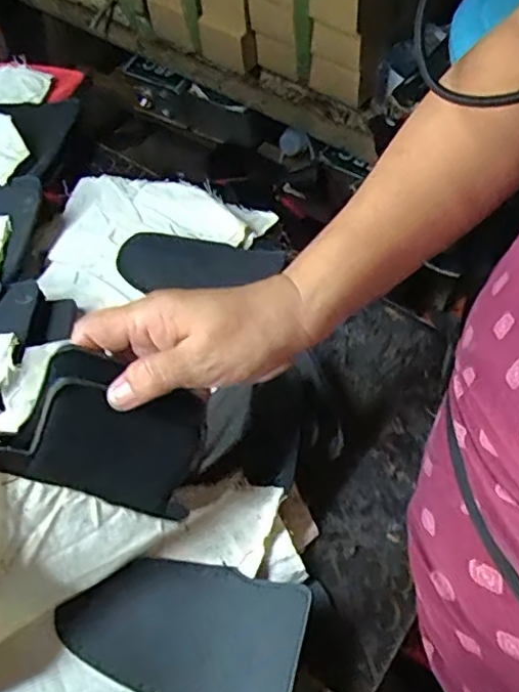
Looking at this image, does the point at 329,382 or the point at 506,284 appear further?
the point at 329,382

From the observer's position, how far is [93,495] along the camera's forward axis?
32.8cm

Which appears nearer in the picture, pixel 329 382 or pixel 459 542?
pixel 459 542

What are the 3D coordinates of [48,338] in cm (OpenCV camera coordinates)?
(-15.9, -0.6, 46.5)

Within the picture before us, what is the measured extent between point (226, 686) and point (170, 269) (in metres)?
0.312

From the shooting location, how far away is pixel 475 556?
31.7 cm

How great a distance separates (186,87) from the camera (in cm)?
125.4

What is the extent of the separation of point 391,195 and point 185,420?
0.167 m

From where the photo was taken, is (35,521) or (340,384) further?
(340,384)

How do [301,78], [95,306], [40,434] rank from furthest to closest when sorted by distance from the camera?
[301,78]
[95,306]
[40,434]

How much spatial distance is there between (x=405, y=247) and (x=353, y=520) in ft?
0.624

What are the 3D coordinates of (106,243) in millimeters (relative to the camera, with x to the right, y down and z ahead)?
(-131, -89, 530)

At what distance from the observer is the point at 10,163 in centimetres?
54.5

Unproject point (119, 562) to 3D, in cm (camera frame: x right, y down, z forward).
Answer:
(-8.2, 12.6, 35.9)

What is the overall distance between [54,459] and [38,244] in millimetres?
269

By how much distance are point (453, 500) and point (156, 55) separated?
1120 mm

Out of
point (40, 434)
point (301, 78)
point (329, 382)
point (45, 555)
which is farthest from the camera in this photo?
point (301, 78)

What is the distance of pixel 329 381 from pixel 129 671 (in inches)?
8.92

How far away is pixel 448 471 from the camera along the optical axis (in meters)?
0.343

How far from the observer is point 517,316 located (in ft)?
0.944

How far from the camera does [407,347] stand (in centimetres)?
46.7

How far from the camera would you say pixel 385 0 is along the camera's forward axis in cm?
82.0

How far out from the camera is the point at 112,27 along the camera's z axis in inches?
47.70
